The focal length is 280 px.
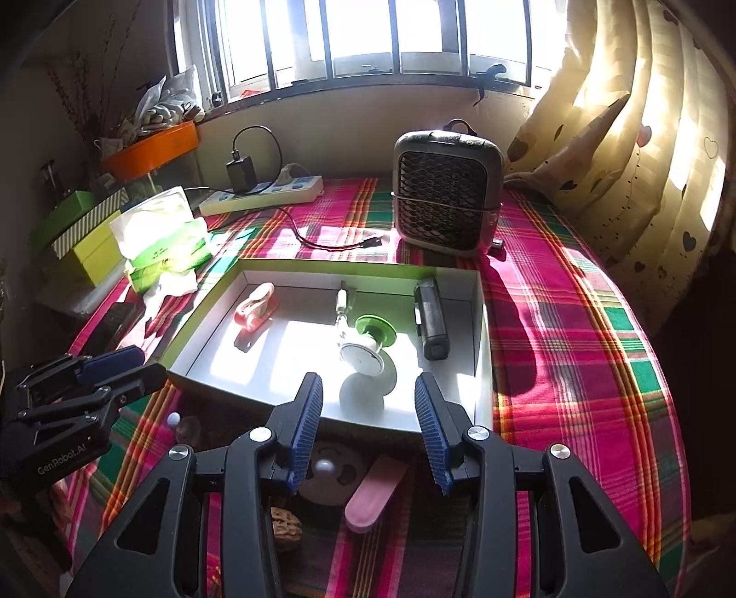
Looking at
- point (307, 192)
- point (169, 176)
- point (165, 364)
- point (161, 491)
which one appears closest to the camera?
point (161, 491)

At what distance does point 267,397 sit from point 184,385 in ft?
0.229

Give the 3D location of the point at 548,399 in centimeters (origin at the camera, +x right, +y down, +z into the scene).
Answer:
(13.8, 6.9, 17.5)

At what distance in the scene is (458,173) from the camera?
239mm

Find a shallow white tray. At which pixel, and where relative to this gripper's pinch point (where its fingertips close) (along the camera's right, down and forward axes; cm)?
(341,265), offset (-2.4, -7.6, 12.8)

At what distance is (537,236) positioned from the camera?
34.1 centimetres

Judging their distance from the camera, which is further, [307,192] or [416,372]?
[307,192]

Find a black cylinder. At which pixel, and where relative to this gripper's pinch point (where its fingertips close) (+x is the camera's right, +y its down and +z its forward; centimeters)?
[431,322], offset (4.7, -2.6, 7.5)

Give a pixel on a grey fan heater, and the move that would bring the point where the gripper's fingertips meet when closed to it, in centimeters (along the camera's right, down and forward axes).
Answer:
(444, 198), offset (7.8, -14.7, 13.2)

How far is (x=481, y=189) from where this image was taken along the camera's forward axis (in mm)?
237

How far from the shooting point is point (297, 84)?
46.6 centimetres

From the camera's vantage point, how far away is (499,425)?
0.551ft

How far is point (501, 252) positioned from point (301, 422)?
314mm

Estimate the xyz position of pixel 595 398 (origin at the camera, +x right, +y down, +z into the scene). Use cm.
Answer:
(18.7, 7.3, 16.4)

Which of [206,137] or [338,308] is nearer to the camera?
[338,308]

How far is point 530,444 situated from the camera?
0.153 meters

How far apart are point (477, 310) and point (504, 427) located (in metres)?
0.098

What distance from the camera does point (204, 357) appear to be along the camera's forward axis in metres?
0.227

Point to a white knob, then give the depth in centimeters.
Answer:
(329,469), 13.6 centimeters

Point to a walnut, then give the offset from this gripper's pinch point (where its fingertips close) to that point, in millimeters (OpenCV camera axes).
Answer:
[285,527], offset (-44, 80, -16)

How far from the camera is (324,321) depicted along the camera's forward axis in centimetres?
25.0

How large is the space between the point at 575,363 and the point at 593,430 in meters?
0.064
